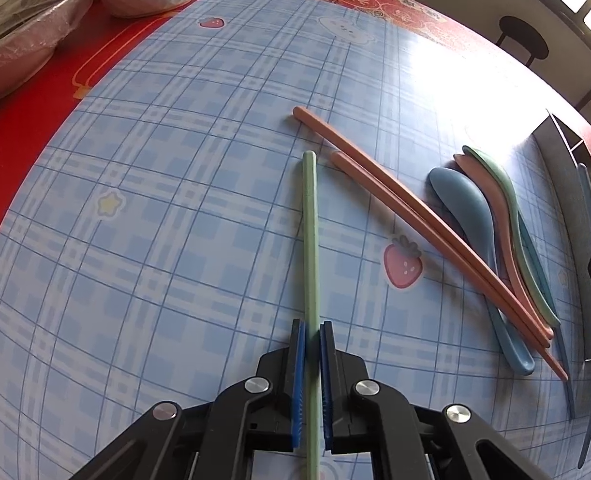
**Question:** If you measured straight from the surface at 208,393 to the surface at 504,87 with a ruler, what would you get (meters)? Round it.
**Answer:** 0.46 meters

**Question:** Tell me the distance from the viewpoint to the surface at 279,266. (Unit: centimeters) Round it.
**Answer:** 14 centimeters

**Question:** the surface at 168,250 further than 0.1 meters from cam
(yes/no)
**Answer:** yes

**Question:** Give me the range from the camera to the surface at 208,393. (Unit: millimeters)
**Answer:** 110 millimeters

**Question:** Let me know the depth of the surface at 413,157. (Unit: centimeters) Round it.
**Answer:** 19 centimeters

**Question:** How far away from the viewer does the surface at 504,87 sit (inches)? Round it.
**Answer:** 12 inches

